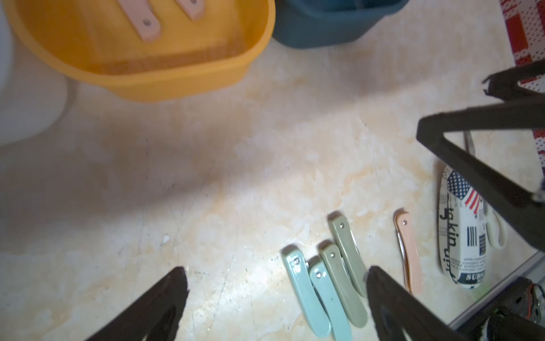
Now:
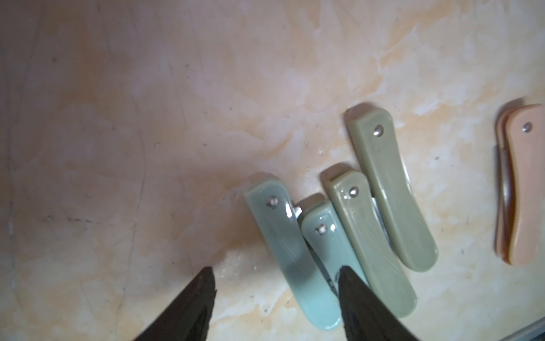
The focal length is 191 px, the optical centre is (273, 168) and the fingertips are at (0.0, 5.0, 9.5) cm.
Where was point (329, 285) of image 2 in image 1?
[323, 308]
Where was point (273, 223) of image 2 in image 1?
[295, 272]
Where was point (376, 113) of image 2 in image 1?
[340, 217]
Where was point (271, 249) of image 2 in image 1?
[294, 287]
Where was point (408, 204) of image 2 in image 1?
[358, 261]
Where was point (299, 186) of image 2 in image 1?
[307, 252]
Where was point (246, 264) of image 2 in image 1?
[279, 298]
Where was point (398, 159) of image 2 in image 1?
[351, 238]
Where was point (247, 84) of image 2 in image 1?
[285, 204]
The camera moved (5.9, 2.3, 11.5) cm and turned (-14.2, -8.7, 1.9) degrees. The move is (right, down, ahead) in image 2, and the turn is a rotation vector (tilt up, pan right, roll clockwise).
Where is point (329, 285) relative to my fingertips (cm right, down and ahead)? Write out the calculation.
Match in image 1: (323, 308)
Lens distortion: small, but non-square pixels can throw off triangulation
Depth by eye ≈ 11.2 cm
Right of the camera ≈ 3.3 cm
Down from the camera ≈ 6.4 cm
From the fingertips = (right, down, depth) − fingertips = (3.3, 6.4, 11.2) − (0.0, 5.0, 9.5) = (3.3, 1.4, 1.7) cm
Would the fingertips close on that exact spot? no
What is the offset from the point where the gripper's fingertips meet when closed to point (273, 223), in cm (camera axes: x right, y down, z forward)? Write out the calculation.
Match in image 1: (295, 272)
Lens distortion: small
Without the rotation = (295, 272) rotated by (14.2, 8.7, -1.9) degrees = (324, 218)
Shift in x = 324 − 273 = 51 px
Pixels from centre = 324 − 273 = 51 px
Depth = (focal length × move right − pixels from centre × move ahead) / shift = (191 × 5.9 − 51 × 11.5) / 51 = (1126.9 − 586.5) / 51 = 540.4 / 51 = 10.6 cm
Right of the camera ≈ 0.0 cm
Down from the camera ≈ 2.9 cm
From the fingertips = (right, down, depth) − fingertips = (0.0, 2.9, 10.6) − (0.0, 5.0, 9.5) = (0.0, -2.1, 1.1) cm
Would the fingertips close on that exact spot? no
